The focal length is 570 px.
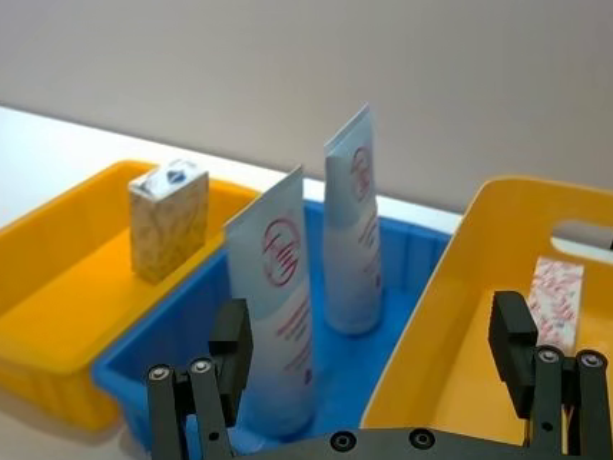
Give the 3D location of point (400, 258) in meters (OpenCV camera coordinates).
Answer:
(0.075, 0.023, 0.443)

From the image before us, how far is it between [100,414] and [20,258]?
18.2cm

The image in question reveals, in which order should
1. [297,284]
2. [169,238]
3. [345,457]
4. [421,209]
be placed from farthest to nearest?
[421,209], [169,238], [297,284], [345,457]

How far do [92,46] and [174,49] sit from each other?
0.397 feet

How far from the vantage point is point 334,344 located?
1.358 feet

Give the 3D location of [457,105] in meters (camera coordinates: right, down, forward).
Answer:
(0.147, -0.121, 0.539)

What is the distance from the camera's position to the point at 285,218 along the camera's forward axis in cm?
29.3

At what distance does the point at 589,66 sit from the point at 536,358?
40.3 centimetres

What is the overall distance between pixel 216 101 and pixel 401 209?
0.247 m

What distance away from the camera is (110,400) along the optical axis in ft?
1.180

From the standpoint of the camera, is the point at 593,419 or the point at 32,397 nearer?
the point at 593,419

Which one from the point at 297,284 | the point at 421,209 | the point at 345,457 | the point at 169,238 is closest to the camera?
the point at 345,457

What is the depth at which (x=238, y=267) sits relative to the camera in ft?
0.909

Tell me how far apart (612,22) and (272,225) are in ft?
1.142

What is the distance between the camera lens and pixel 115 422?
37.3cm

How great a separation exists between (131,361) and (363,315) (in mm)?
161

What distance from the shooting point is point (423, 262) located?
1.437ft

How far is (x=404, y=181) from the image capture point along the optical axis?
616 millimetres

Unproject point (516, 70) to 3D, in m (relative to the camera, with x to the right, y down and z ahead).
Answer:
(0.189, -0.143, 0.496)

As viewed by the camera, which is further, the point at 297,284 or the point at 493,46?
the point at 493,46

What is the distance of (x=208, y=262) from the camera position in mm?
399

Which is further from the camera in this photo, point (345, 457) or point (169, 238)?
point (169, 238)

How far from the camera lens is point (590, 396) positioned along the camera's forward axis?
138 mm
